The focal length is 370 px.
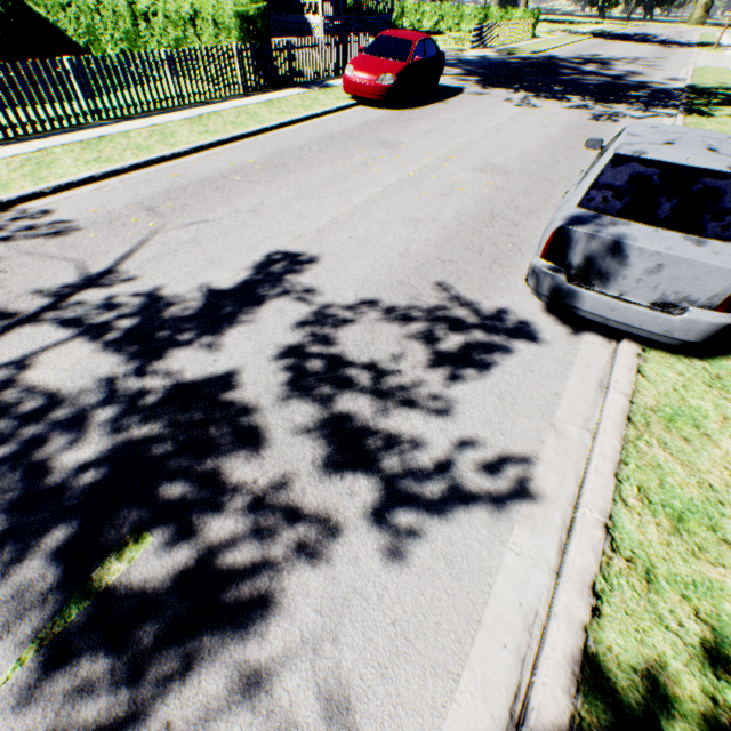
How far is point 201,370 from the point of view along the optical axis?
11.7 ft

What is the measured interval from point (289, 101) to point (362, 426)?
12.3 metres

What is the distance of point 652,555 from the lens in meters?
2.42

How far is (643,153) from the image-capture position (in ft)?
12.4

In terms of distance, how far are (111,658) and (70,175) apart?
310 inches

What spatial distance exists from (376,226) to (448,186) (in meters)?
2.34

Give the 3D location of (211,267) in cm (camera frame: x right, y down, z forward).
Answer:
(-203, -129, 482)

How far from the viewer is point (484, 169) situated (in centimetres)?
793

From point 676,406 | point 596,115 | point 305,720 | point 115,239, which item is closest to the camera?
point 305,720

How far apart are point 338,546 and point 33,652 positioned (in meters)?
1.77

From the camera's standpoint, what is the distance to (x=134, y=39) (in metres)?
13.8

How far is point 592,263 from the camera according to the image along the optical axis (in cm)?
355

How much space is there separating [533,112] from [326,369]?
13.3 meters

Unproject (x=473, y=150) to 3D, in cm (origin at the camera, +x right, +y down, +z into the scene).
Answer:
(262, -523, 888)

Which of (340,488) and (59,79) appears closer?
(340,488)

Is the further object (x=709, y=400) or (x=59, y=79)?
(x=59, y=79)

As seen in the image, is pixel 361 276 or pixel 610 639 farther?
pixel 361 276

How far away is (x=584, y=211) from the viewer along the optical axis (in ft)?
12.1

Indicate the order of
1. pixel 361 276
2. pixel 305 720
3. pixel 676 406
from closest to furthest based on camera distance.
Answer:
pixel 305 720 < pixel 676 406 < pixel 361 276

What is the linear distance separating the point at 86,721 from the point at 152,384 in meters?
2.32

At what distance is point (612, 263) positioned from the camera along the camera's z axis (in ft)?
11.3

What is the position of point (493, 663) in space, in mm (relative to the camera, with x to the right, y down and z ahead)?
(736, 1704, 2094)

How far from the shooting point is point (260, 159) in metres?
7.90
